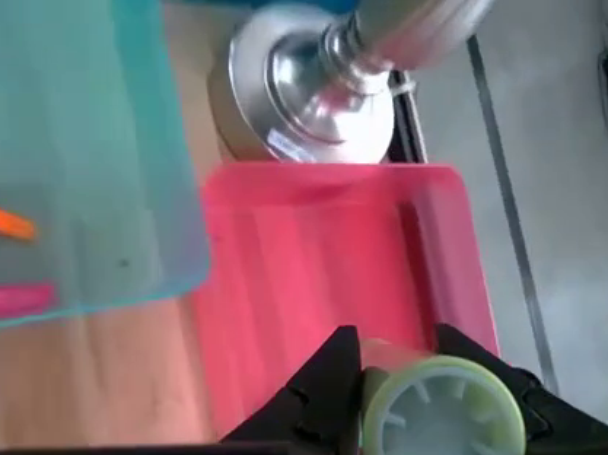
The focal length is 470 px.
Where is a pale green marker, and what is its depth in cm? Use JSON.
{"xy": [442, 436], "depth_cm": 6.2}
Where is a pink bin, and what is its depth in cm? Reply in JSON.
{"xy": [315, 263], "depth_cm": 32.6}
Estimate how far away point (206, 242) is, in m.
0.22
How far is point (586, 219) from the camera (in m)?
2.07
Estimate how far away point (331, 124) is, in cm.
30.1
